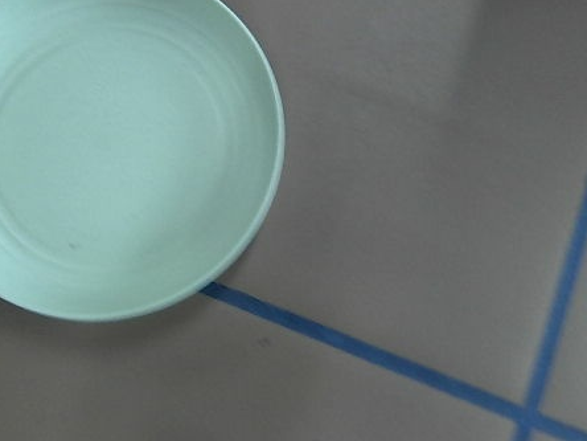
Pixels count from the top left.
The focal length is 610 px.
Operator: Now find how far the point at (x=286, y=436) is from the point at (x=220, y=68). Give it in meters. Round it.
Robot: approx 0.23 meters
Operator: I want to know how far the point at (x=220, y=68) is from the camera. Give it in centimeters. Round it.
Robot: Roughly 39 centimeters.
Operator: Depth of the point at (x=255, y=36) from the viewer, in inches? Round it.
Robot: 16 inches, roughly.
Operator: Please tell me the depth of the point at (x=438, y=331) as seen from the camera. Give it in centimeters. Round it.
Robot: 38 centimeters from the camera.
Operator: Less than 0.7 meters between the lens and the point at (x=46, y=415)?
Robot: yes
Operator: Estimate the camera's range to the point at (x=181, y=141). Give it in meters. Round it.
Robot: I'd estimate 0.39 meters.
